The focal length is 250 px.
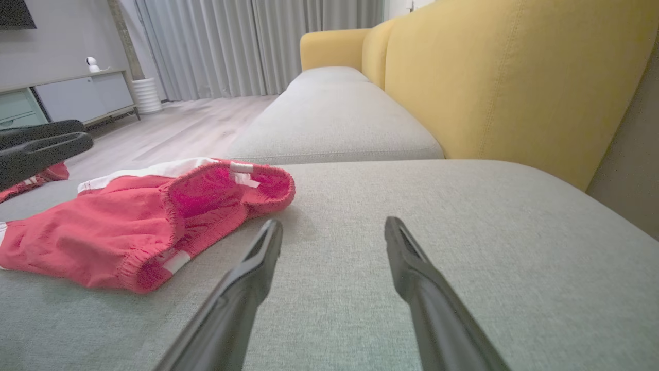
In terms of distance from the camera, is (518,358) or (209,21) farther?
(209,21)

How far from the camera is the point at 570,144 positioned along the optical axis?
1.627 feet

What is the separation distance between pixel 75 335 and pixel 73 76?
107.42 inches

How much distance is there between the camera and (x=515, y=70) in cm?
44.0

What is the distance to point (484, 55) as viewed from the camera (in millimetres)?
473

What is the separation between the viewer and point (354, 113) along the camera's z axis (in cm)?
74.0

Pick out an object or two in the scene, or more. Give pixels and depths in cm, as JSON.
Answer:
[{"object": "garment", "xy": [154, 222], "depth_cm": 23.4}]

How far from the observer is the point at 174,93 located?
3.531 m

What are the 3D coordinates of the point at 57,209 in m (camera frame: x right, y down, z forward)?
(-0.265, 0.004, 0.235)

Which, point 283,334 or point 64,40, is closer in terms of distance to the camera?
point 283,334

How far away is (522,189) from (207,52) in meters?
4.007

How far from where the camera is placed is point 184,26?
10.180ft

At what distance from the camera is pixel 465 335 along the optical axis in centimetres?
5.8

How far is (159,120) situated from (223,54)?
54.33 inches

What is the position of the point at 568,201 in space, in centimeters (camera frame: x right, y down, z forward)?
(29.6, -0.6, 30.5)

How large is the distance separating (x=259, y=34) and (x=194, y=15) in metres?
0.812

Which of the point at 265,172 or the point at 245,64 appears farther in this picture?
the point at 245,64

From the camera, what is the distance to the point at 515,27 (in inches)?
16.44
